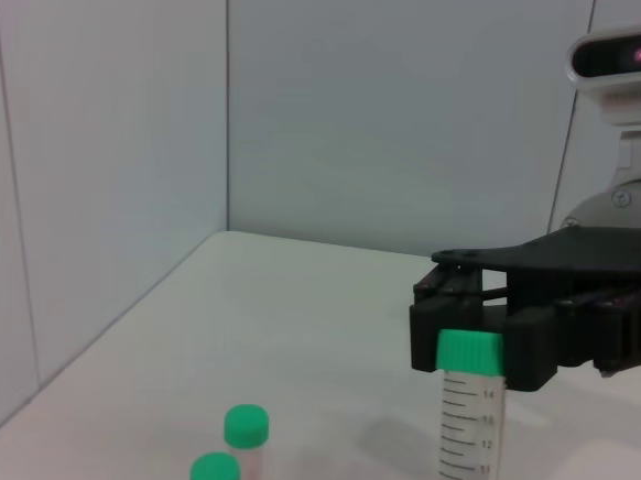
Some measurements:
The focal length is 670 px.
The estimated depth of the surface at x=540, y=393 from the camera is 21.6 inches.
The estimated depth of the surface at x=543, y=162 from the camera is 28.4 inches.
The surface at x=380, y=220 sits 31.0 inches from the camera.
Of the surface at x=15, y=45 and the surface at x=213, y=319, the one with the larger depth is the surface at x=213, y=319.
